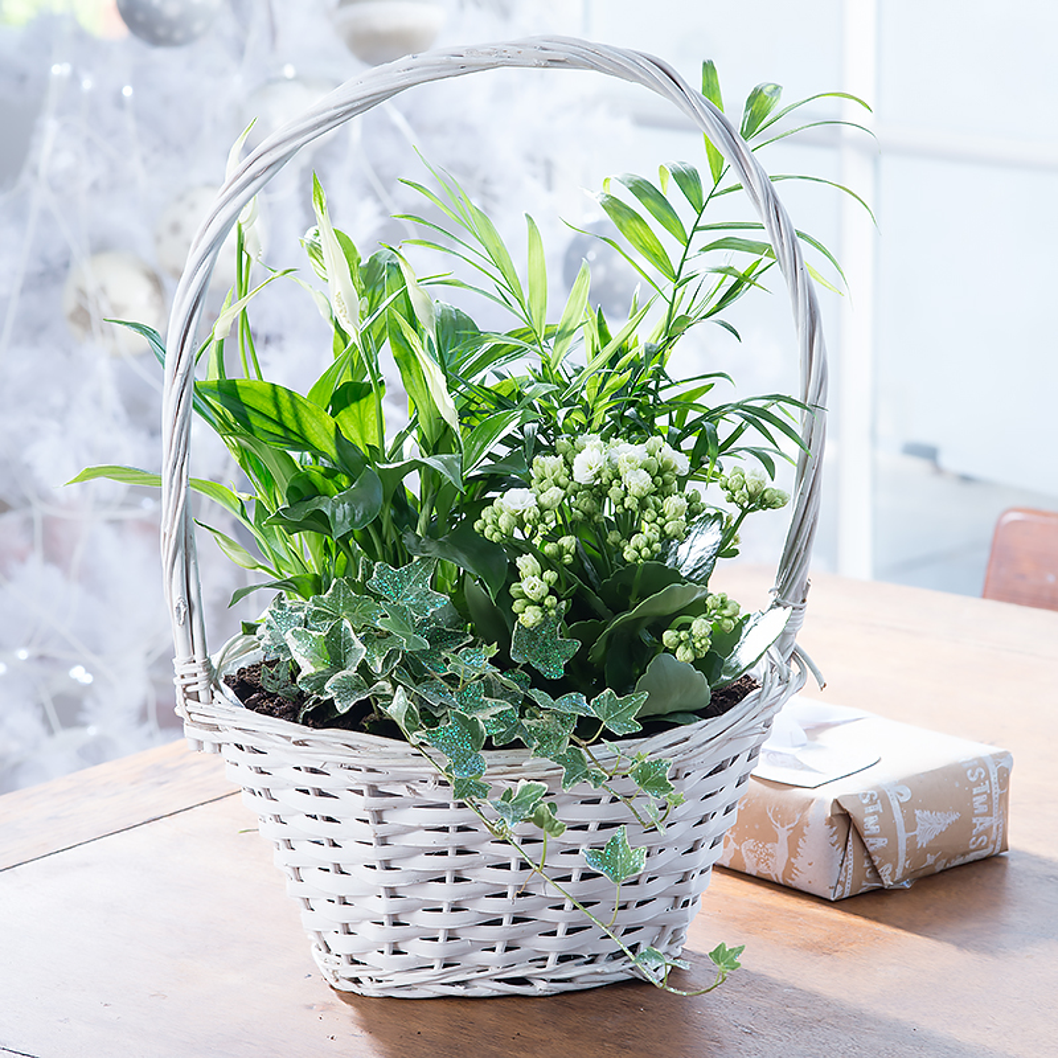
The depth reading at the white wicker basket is 29.4 in.
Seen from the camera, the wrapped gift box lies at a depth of 34.4 in.
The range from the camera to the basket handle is 30.1 in.
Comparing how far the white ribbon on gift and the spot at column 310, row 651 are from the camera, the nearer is the spot at column 310, row 651.
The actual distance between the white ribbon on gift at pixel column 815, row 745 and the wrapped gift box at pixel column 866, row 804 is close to 2.9 in.
